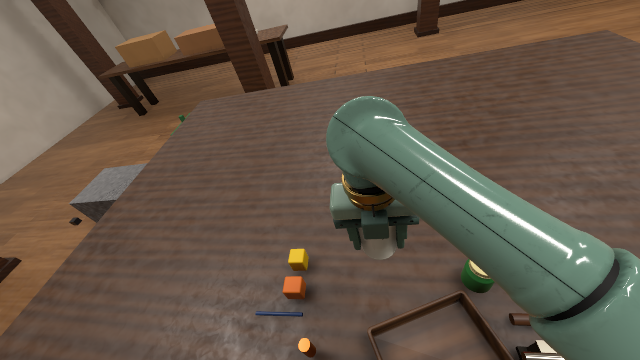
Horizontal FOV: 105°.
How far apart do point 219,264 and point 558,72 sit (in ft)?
5.482

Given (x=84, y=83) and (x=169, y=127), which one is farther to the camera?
(x=84, y=83)

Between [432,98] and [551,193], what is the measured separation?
671mm

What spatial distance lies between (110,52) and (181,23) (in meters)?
1.549

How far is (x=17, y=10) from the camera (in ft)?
12.134

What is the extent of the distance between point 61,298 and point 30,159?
4524mm

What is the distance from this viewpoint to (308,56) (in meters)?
4.382

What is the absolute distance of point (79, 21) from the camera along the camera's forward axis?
3.752 metres

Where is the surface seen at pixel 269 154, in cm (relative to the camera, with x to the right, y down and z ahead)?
(-24.1, -12.2, 118.0)

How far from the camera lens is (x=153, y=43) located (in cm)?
327.8

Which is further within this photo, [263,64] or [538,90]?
[263,64]

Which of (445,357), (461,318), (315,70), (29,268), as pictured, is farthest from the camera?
(315,70)

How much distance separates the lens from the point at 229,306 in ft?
2.301

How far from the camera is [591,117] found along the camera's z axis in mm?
914

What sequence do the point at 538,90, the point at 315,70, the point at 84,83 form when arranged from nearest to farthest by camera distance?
1. the point at 538,90
2. the point at 315,70
3. the point at 84,83

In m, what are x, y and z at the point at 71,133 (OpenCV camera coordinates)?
(-4.197, -0.785, 4.180)

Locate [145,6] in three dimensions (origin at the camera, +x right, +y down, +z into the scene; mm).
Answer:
(-3434, -3414, 4870)

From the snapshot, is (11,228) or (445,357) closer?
(445,357)

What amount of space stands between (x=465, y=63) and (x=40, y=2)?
17.744 feet

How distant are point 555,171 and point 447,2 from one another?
5.048 meters

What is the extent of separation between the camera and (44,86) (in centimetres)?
393.2

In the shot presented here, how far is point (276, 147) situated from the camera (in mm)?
1209

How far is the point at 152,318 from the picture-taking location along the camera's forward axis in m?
0.725
